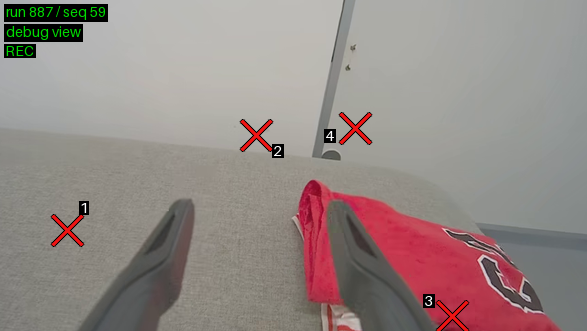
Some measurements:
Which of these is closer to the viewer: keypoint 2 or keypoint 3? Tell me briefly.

Looks like keypoint 3.

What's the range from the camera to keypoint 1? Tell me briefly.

276 mm from the camera.

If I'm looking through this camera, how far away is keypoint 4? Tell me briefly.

Around 800 mm.

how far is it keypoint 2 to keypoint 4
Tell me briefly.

Roughly 246 mm in a straight line.

